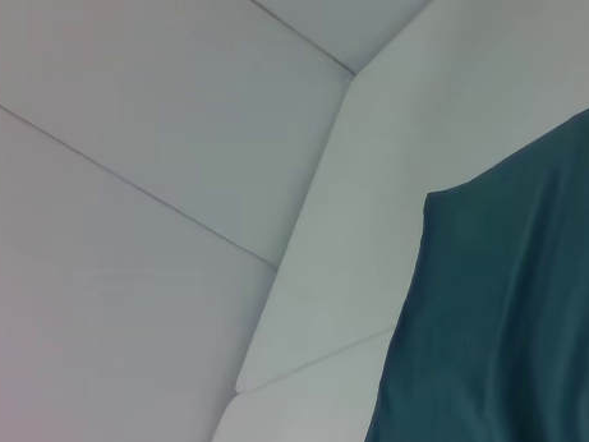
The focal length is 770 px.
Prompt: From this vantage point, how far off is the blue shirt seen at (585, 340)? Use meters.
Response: 0.458 meters

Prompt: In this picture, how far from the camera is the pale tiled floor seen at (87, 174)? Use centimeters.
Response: 100.6 centimeters

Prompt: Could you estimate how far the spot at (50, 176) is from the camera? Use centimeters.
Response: 98.2 centimeters

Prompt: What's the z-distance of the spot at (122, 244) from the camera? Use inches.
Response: 39.4 inches

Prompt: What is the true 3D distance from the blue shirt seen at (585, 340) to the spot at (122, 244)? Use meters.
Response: 0.672 meters

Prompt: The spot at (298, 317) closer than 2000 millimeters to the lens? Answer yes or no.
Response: yes

